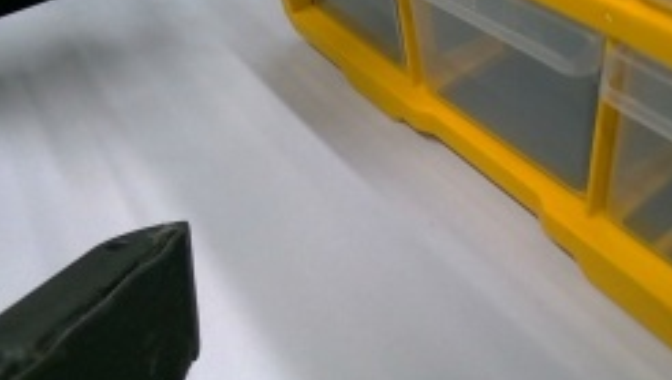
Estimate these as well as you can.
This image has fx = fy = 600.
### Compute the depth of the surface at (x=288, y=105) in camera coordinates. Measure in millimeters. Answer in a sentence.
Along the camera's viewing axis, the surface at (x=288, y=105) is 366 millimeters out.

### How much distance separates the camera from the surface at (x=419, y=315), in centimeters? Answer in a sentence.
The surface at (x=419, y=315) is at a depth of 24.4 centimeters.

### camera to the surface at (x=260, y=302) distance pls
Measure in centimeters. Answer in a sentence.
The surface at (x=260, y=302) appears at a camera distance of 26.9 centimeters.

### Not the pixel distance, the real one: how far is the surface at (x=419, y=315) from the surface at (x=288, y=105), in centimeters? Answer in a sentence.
Measured point to point, the surface at (x=419, y=315) and the surface at (x=288, y=105) are 17.2 centimeters apart.

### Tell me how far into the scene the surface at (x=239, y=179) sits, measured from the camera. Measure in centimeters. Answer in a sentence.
Measured from the camera, the surface at (x=239, y=179) is 33.0 centimeters away.

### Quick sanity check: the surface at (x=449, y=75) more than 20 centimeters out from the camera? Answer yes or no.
yes

